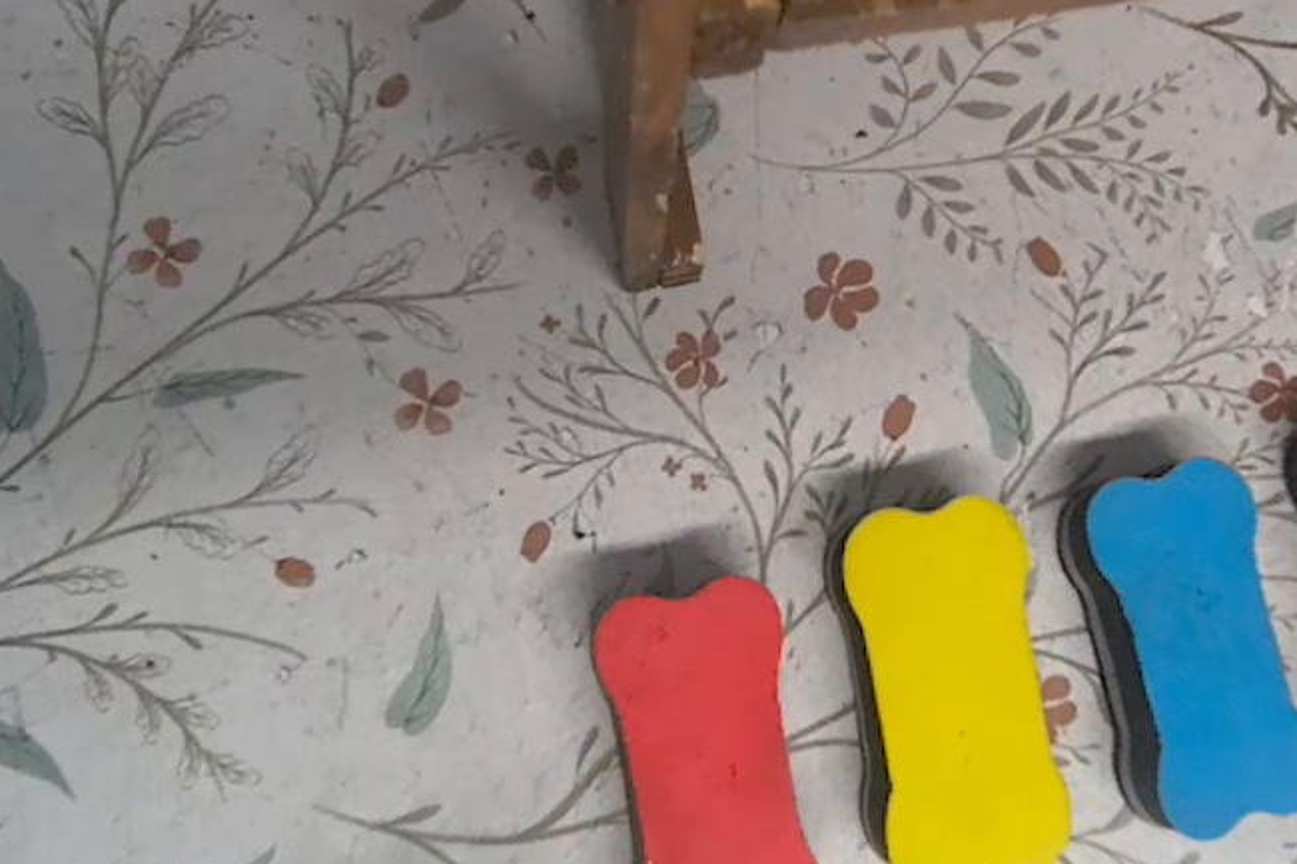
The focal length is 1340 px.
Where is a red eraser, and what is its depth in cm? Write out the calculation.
Pixel: (685, 649)
Endpoints: (632, 793), (791, 765)
Span in the image = sqrt((791 - 632)^2 + (793 - 765)^2) = 161 px
Real span: about 3.1 cm
Depth = focal length * real span / span in the image = 1340 * 3.1 / 161 = 25.8 cm
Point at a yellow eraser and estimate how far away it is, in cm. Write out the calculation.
Pixel: (936, 573)
Endpoints: (874, 707), (1040, 683)
Span in the image = sqrt((1040 - 874)^2 + (707 - 683)^2) = 168 px
Real span: about 3.4 cm
Depth = focal length * real span / span in the image = 1340 * 3.4 / 168 = 27.1 cm
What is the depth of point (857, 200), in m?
0.300
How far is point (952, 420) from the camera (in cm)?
29.7
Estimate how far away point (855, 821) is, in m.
0.282
